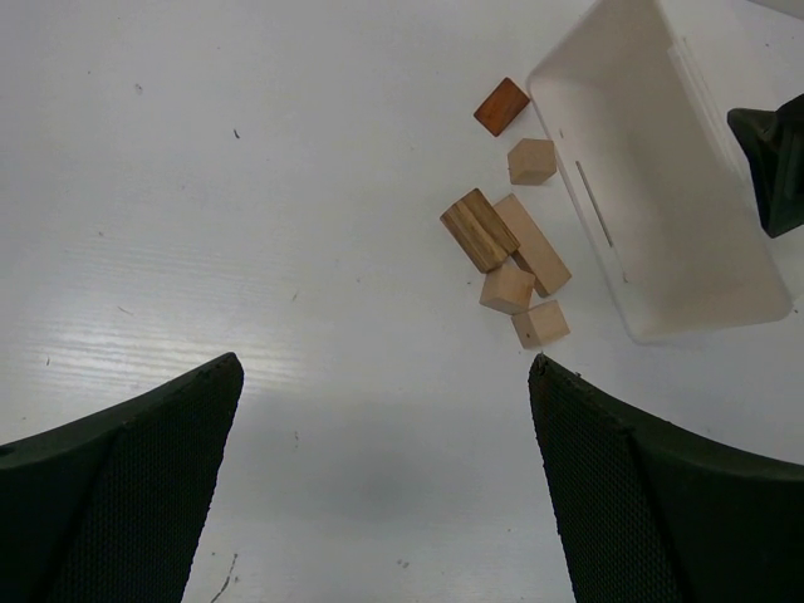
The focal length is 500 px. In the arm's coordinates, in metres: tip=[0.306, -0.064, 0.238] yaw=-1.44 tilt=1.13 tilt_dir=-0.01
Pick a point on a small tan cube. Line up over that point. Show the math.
Small tan cube: at (540, 325)
Going straight down, the gripper lands at: (304, 394)
Gap right in the image: about 0.178 m
Gap up in the image: about 0.055 m
Image right, in the arm's axes = (cos(yaw), sin(yaw)) = (cos(-1.44), sin(-1.44)) = (0.130, -0.991)
Image up, in the arm's axes = (-sin(yaw), cos(yaw)) = (0.991, 0.130)
Move = gap right * image right + gap up * image up = 0.178 * (0.130, -0.991) + 0.055 * (0.991, 0.130) = (0.078, -0.169) m
Target = tip + move = (0.306, -0.064) + (0.078, -0.169) = (0.384, -0.233) m
Distance to move = sqrt(0.078^2 + (-0.169)^2) = 0.186 m
Lined up already (within 0.02 m)? 0.186 >= 0.02, so no
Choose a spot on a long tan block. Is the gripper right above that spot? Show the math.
Long tan block: at (534, 256)
Going straight down, the gripper lands at: (304, 394)
Gap right in the image: about 0.183 m
Gap up in the image: about 0.117 m
Image right, in the arm's axes = (cos(yaw), sin(yaw)) = (cos(-1.44), sin(-1.44)) = (0.130, -0.991)
Image up, in the arm's axes = (-sin(yaw), cos(yaw)) = (0.991, 0.130)
Move = gap right * image right + gap up * image up = 0.183 * (0.130, -0.991) + 0.117 * (0.991, 0.130) = (0.140, -0.166) m
Target = tip + move = (0.306, -0.064) + (0.140, -0.166) = (0.446, -0.230) m
Distance to move = sqrt(0.140^2 + (-0.166)^2) = 0.217 m
Lined up (within 0.02 m)? 0.217 >= 0.02, so no
